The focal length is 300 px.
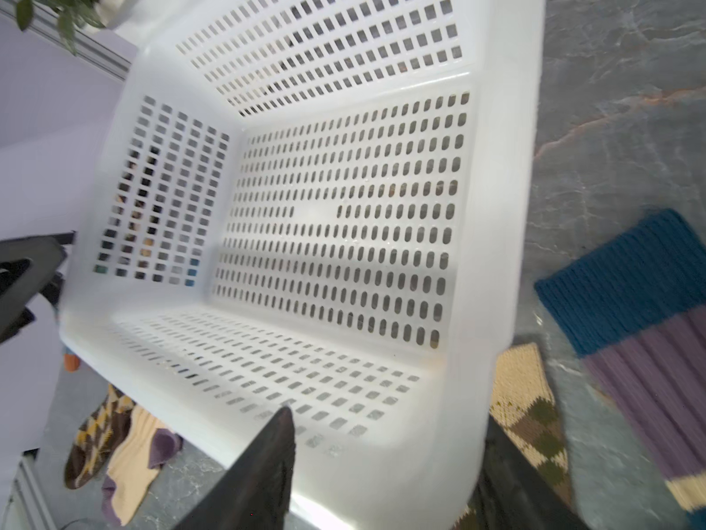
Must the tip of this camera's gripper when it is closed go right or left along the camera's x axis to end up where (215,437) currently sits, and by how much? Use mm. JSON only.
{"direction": "left", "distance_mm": 65}

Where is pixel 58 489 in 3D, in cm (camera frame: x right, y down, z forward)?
(-45.3, 32.3, 51.3)

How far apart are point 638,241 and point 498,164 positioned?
11.4cm

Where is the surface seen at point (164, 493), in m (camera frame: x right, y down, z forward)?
(-0.201, 0.229, 0.346)

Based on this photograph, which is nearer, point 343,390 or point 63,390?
point 343,390

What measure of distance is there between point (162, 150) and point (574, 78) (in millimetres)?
333

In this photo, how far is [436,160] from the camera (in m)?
0.198

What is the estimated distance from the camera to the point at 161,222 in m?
0.290

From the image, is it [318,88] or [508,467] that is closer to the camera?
[508,467]

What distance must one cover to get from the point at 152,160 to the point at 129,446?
1.097ft

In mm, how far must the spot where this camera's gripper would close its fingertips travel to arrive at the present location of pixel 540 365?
111

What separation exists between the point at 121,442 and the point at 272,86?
44.0cm

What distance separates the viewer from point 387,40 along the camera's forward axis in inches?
7.61

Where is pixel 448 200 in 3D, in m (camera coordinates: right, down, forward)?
(0.063, -0.039, 0.189)

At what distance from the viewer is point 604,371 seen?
0.139m

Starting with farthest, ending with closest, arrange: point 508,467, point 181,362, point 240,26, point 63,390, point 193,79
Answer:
1. point 63,390
2. point 193,79
3. point 240,26
4. point 181,362
5. point 508,467

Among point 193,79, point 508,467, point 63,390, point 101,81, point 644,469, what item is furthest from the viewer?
point 101,81

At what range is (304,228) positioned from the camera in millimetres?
263

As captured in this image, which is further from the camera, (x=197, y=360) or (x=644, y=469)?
(x=197, y=360)

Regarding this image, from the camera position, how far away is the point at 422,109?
8.32 inches

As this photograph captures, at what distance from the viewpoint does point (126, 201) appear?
0.901 feet

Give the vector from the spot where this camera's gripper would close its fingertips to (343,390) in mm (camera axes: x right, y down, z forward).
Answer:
(-13, 13, 63)

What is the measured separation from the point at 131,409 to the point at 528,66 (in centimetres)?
51.2

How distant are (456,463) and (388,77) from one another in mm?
229

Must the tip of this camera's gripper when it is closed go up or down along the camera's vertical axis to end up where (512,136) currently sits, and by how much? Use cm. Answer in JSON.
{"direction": "up", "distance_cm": 8.6}

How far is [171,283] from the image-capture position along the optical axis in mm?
297

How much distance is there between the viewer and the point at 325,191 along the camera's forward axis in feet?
0.838
